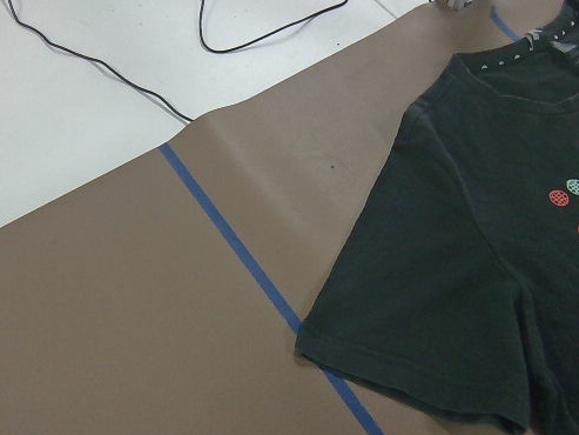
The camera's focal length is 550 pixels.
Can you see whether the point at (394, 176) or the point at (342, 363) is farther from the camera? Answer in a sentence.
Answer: The point at (394, 176) is the more distant one.
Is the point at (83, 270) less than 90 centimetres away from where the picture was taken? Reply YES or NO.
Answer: YES
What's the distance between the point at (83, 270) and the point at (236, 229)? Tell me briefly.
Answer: Looks like 13.5 centimetres.
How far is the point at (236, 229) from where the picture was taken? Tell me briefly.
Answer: Roughly 48.8 centimetres.
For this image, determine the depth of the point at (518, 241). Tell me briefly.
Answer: Estimated at 48.8 centimetres.
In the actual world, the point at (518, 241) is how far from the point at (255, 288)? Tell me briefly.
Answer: Approximately 23.7 centimetres.
